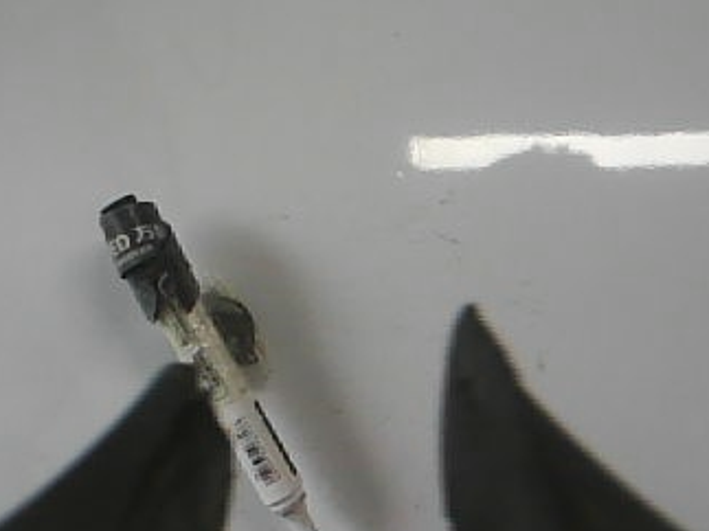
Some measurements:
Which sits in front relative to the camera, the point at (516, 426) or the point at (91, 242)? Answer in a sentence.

The point at (516, 426) is closer to the camera.

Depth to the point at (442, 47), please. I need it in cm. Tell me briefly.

37.3 cm from the camera.

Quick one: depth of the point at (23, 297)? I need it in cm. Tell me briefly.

Maybe 37.6 cm.

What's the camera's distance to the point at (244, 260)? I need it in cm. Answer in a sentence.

I'd estimate 37.6 cm.

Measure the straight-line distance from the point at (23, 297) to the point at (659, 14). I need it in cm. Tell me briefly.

~24.3 cm

